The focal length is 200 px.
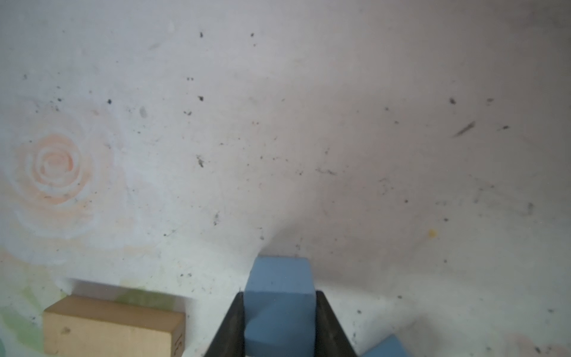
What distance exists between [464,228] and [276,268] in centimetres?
9.8

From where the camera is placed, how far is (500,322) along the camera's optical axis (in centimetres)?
10.6

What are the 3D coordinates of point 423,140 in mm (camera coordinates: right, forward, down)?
(71, 99, -23)

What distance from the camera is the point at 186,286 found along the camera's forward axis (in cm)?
11.8

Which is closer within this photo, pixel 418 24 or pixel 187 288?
pixel 418 24

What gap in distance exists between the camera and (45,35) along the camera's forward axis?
0.352ft

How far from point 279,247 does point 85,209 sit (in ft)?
0.379

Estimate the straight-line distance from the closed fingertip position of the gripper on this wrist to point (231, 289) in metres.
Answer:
0.034

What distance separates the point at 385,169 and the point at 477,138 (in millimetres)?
45

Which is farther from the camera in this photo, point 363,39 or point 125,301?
point 125,301

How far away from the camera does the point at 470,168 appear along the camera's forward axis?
99 mm

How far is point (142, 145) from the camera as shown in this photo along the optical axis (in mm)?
110

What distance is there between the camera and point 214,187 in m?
0.110

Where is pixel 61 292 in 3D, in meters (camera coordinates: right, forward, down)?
(-0.137, 0.125, 0.060)

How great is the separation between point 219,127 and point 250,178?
3.0 cm

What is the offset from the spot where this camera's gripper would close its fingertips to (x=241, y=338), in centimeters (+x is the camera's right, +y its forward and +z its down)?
(-1.3, -2.0, 0.1)

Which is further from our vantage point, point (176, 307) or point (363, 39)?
point (176, 307)

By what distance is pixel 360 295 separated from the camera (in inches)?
4.31

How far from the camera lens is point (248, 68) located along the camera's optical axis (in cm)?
10.2

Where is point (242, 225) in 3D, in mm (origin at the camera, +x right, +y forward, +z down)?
(-21, 111, 19)

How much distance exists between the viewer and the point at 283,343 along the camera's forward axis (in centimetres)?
7.9

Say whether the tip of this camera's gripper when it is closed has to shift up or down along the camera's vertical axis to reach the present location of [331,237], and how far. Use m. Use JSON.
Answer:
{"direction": "up", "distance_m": 0.026}

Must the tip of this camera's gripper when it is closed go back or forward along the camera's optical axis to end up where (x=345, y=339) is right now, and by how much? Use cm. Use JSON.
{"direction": "back", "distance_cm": 2.9}

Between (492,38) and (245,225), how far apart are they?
0.474ft

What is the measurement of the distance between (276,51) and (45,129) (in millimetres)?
136
